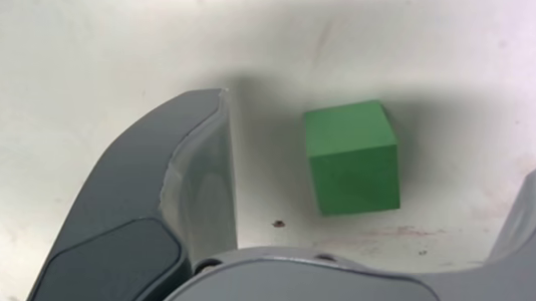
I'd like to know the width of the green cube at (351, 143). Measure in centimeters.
3.8 centimeters
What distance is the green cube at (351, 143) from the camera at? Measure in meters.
0.175 meters
